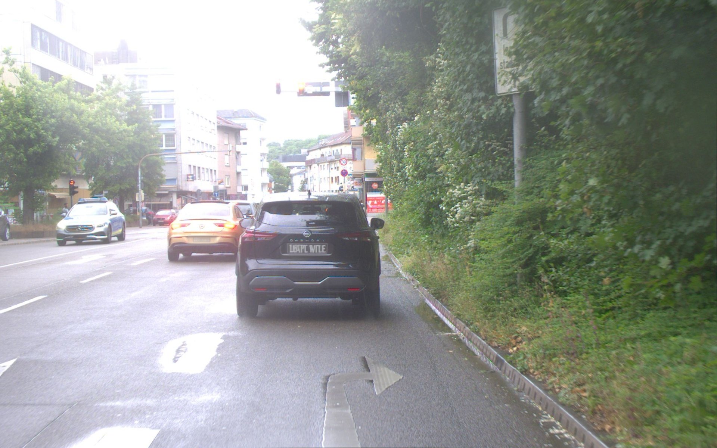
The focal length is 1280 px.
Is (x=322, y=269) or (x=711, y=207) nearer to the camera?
(x=711, y=207)

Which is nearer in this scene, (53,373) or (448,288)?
(53,373)

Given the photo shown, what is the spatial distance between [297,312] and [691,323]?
23.5ft

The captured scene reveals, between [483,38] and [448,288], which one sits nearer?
[483,38]

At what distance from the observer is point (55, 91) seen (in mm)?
61934

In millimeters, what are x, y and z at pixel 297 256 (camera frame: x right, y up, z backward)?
(-703, -442, -15257)

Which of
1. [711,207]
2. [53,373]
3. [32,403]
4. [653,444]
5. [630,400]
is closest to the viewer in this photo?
[653,444]

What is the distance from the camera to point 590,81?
7410 millimetres

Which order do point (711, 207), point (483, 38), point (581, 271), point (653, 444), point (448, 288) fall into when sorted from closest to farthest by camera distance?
point (653, 444) → point (711, 207) → point (581, 271) → point (483, 38) → point (448, 288)

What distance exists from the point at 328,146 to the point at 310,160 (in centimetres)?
27

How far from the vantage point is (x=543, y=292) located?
1225 cm

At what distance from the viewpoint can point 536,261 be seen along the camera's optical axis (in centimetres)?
1212

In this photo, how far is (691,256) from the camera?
831cm

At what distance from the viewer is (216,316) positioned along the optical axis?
1637 cm

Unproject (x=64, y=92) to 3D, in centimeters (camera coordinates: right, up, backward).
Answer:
(-1435, 624, -6295)

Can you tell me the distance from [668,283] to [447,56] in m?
8.94

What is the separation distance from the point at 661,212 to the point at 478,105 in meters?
5.49

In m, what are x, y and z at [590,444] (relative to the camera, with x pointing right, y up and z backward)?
(1.43, -1.36, -7.79)

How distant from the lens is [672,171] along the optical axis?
881 centimetres

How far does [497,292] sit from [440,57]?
4825 mm

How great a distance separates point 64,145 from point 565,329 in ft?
179

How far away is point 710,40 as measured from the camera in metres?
7.38

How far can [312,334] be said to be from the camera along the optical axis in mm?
15083
